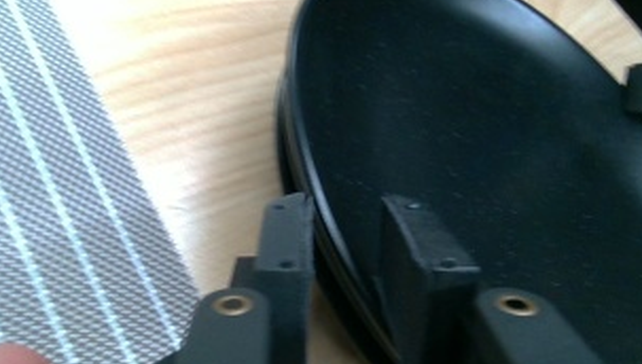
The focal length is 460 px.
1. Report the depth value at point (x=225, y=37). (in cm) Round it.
20 centimeters.
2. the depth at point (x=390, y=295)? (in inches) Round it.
That's 4 inches.
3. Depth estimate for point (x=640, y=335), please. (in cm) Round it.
18 centimeters from the camera.
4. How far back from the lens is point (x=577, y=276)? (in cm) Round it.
Approximately 19 centimeters.
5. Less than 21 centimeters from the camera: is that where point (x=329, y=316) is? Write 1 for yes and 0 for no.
1
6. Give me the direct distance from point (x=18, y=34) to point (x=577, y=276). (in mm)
It comes to 231 millimeters.
